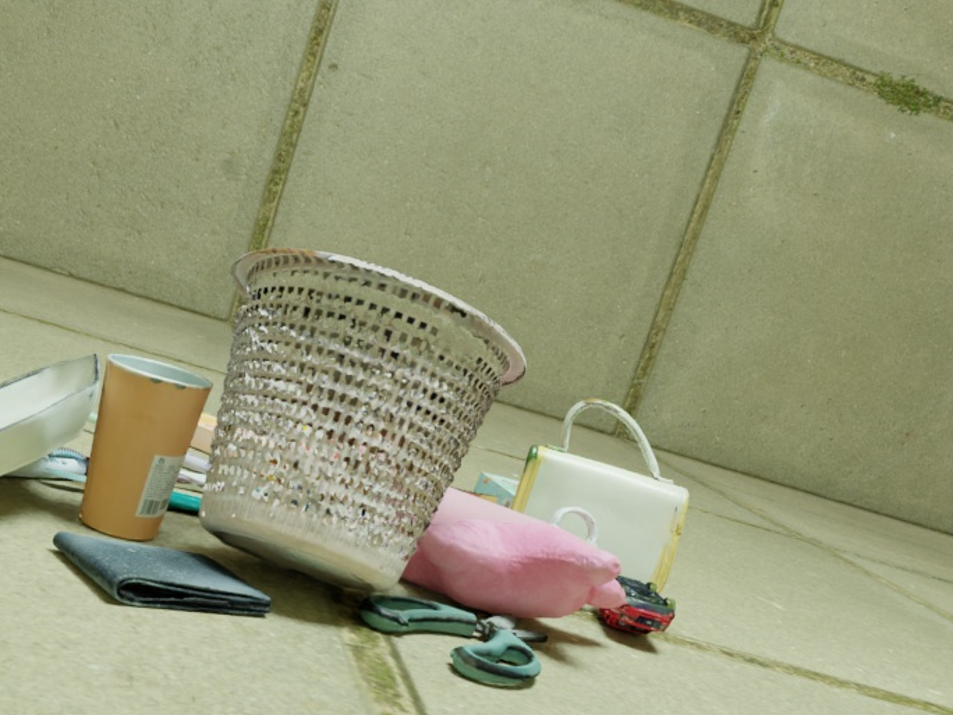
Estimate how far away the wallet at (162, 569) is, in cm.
83.9
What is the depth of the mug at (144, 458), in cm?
93.1
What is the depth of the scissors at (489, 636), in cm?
92.7
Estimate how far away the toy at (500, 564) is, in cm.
102.2
